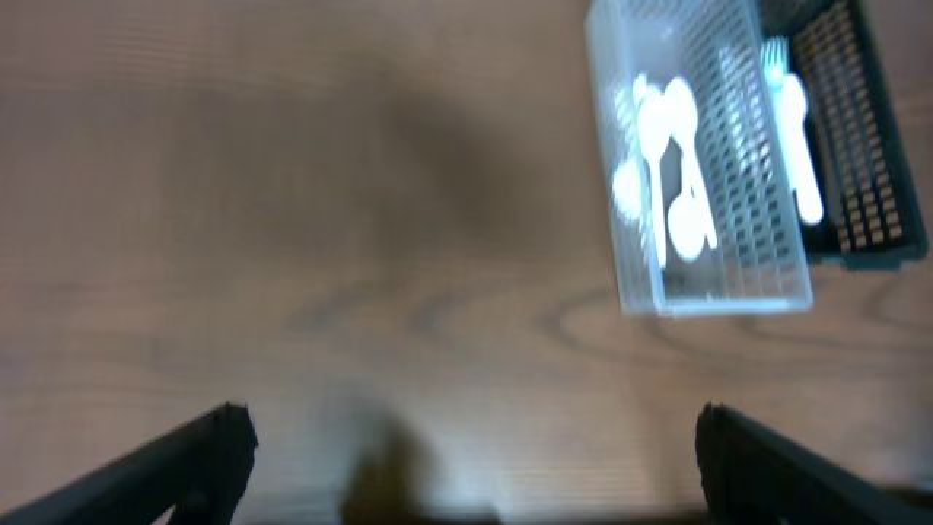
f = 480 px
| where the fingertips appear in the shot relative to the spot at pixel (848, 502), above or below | above |
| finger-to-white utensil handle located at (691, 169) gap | 45 cm |
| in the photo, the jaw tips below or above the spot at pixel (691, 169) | below |
